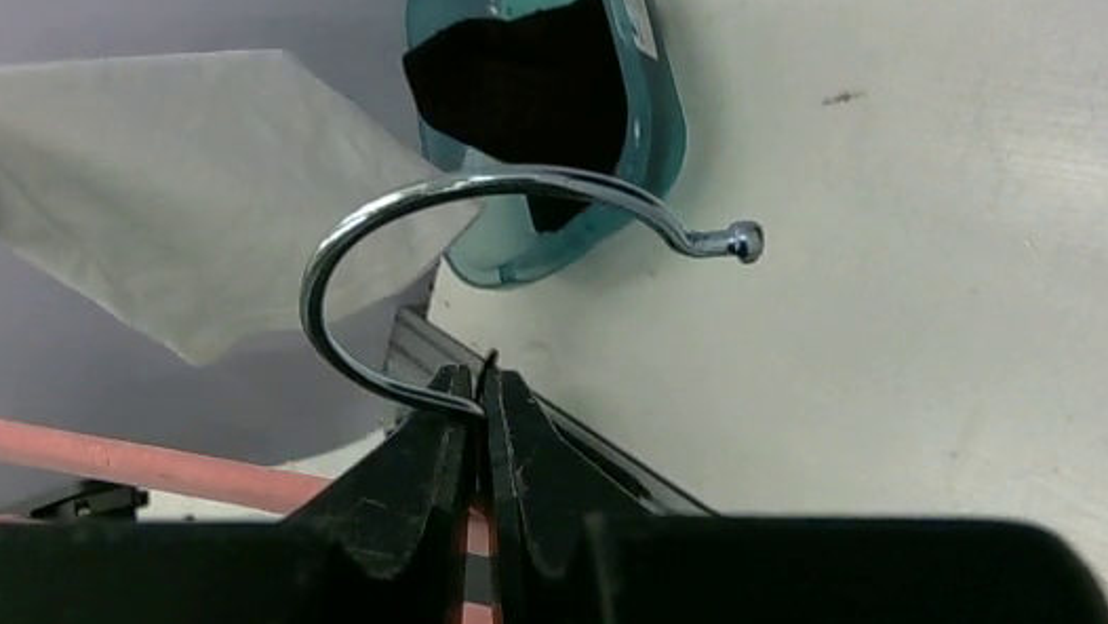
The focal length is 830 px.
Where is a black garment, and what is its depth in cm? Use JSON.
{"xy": [529, 89], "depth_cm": 59.7}
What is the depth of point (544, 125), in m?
0.598
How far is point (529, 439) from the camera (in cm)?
10.3
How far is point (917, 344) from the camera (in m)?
0.468
